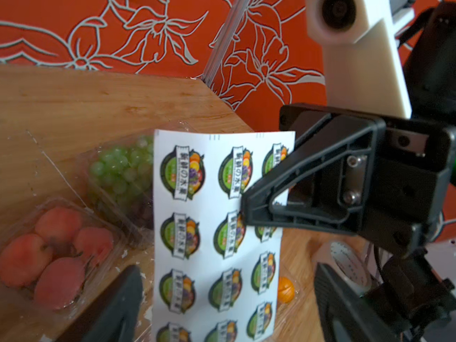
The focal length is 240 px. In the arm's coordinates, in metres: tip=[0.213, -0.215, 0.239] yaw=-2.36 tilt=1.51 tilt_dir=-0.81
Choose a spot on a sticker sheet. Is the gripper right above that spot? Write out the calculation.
Sticker sheet: pixel (198, 231)
Spot straight below the gripper: (184, 328)
Error right in the image ≈ -0.013 m, ignoring height (the point only appears right of the landing spot because of the viewpoint)
Error up in the image ≈ 0.021 m
Image right, in the arm's axes = (cos(yaw), sin(yaw)) = (cos(-2.36), sin(-2.36)) = (-0.710, -0.704)
Image up, in the arm's axes = (-sin(yaw), cos(yaw)) = (0.704, -0.710)
Move = error right × image right + error up × image up = -0.013 × (-0.710, -0.704) + 0.021 × (0.704, -0.710) = (0.024, -0.006) m
New position = tip + move = (0.213, -0.215) + (0.024, -0.006) = (0.237, -0.221) m
Distance to move = √(0.024² + (-0.006)²) = 0.025 m
Lined up (within 0.02 m)? 0.025 ≥ 0.02, so no
